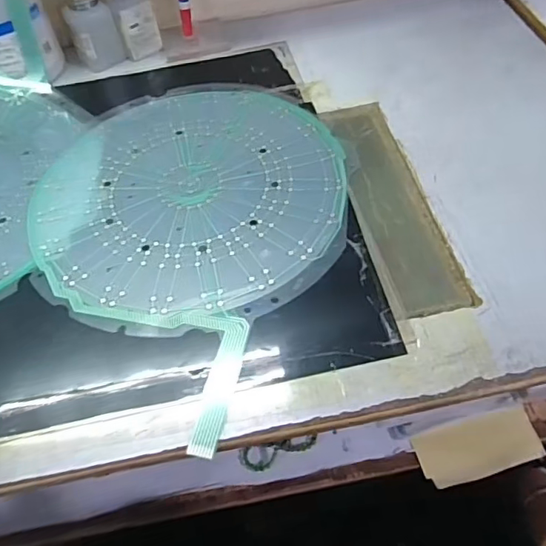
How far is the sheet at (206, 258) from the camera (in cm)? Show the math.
Edges: (250, 87), (196, 456)
Physical span ~ 40.4 cm
Span in pixels = sqrt((250 - 196)**2 + (456 - 87)**2) = 373 px
Focal length ~ 520 px
Depth = focal length * physical span / span in pixels = 520 * 40.4 / 373 = 56.3 cm
